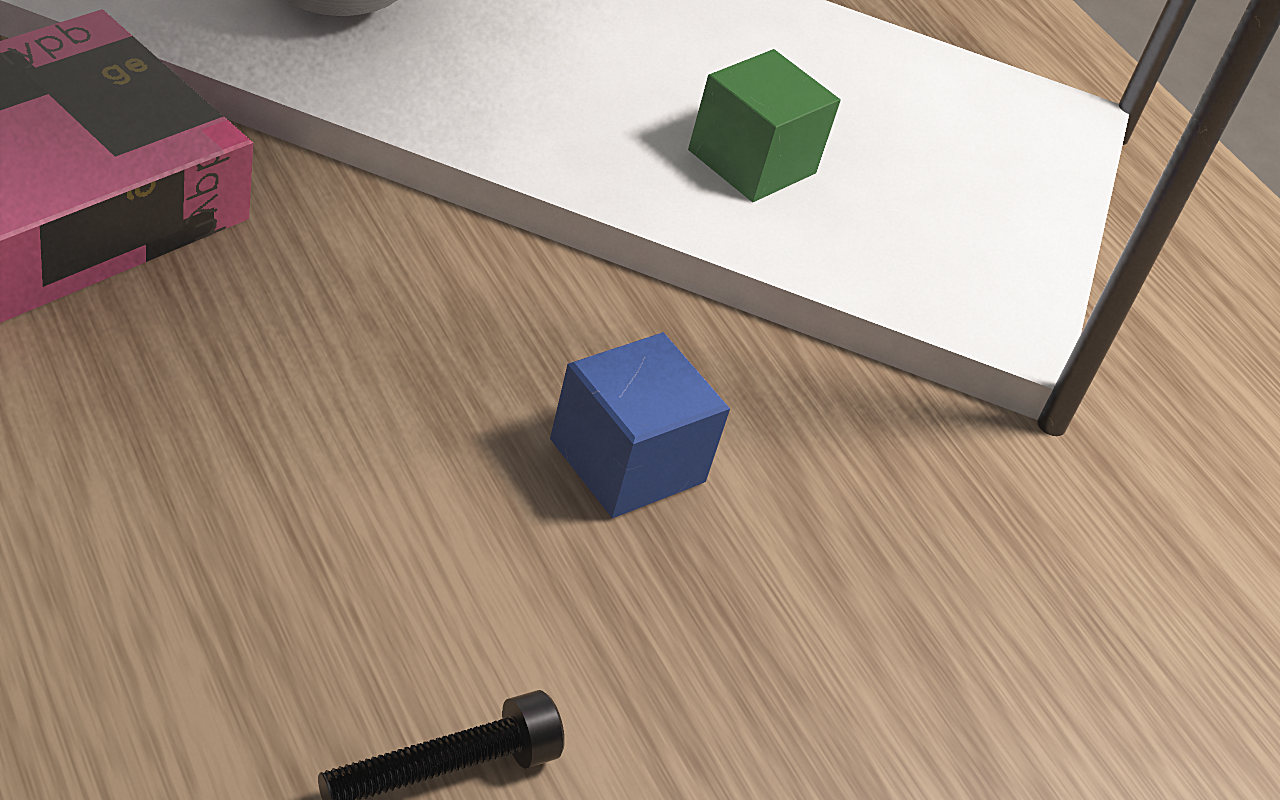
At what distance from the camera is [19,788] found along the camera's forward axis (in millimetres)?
359

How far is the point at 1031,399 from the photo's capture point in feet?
1.616

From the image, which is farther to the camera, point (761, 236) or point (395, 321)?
point (761, 236)

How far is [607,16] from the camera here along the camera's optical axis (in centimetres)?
57.3

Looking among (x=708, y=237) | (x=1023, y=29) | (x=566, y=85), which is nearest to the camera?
(x=708, y=237)

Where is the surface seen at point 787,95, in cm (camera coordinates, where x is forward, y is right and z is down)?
(51.2, 4.2, -8.7)

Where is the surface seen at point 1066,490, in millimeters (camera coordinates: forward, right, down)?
(479, 114, 24)

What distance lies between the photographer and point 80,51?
0.482m

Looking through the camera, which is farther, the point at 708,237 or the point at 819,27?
the point at 819,27

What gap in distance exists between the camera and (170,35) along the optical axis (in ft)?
1.709

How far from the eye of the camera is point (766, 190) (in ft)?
1.706

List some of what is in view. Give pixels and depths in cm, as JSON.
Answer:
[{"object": "cube", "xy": [638, 423], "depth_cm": 42.4}]

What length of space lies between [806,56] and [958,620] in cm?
21.8

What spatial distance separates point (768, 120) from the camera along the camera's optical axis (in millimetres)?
502

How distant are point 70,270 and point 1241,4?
239.2 cm

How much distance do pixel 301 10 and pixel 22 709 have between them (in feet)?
0.823

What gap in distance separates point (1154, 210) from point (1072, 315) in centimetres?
7.6

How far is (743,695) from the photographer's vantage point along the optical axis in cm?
41.0
